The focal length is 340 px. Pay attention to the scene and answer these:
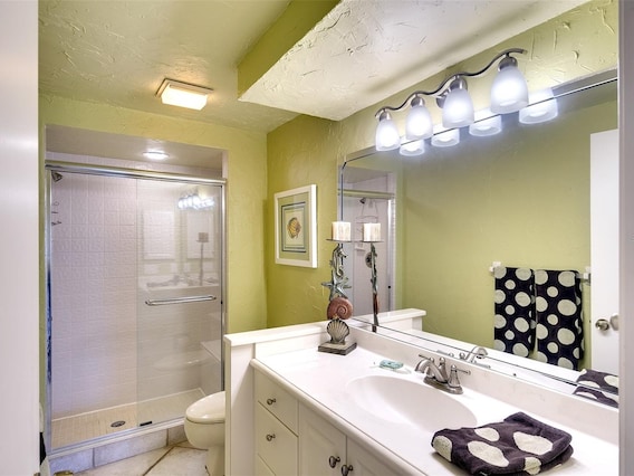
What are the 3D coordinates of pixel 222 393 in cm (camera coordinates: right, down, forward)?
(-61, 101, 217)

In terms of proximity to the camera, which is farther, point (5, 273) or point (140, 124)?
point (140, 124)

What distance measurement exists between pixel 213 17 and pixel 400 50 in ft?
2.47

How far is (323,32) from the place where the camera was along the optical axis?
1.14m

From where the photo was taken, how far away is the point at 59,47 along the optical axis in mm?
1525

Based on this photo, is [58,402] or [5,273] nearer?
[5,273]

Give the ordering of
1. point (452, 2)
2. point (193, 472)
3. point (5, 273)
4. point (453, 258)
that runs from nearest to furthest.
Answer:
point (5, 273) → point (452, 2) → point (453, 258) → point (193, 472)

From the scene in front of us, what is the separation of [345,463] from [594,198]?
1.06 m

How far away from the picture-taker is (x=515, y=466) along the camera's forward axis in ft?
2.45

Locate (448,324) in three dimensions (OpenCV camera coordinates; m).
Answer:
(0.54, 0.36, 1.40)

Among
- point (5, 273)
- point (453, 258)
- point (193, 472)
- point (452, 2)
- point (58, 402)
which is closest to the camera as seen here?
point (5, 273)

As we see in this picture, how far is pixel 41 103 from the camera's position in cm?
198

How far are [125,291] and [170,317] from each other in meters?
0.46

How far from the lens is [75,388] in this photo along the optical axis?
273 cm

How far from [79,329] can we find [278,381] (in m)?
2.31

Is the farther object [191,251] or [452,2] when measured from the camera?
[191,251]

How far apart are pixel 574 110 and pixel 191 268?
2601mm

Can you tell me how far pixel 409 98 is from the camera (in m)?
1.46

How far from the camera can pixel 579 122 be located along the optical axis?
40.3 inches

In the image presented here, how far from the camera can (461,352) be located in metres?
1.31

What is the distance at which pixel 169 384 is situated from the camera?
2.81m

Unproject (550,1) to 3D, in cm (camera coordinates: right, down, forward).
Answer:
(69, -70, 101)

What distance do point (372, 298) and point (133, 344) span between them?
2253mm
